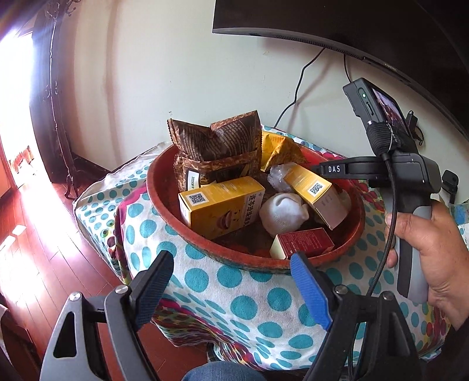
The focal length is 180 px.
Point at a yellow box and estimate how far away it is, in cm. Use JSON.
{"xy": [214, 210], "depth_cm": 16.6}
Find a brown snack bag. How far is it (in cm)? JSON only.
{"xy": [223, 151], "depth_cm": 18.0}
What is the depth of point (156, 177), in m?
0.227
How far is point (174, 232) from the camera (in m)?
0.196
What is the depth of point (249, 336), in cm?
15.9
